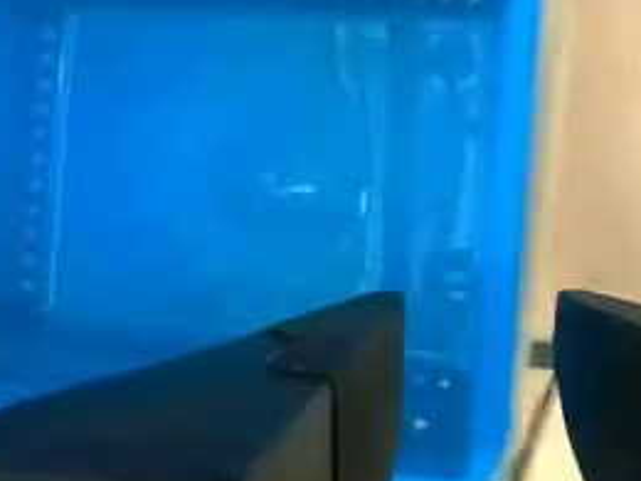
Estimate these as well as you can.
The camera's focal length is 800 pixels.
- depth reading for the surface at (583, 53): 346 mm
- measured depth of the surface at (617, 381): 81 mm
- lens-to-surface at (583, 238) distance: 333 mm
- range the surface at (583, 53) to the surface at (583, 238): 85 mm
- Euclidean the surface at (637, 450)–the surface at (634, 134): 276 mm
- the surface at (546, 225) camera range: 339 mm
- the surface at (632, 349) range from camera: 78 mm
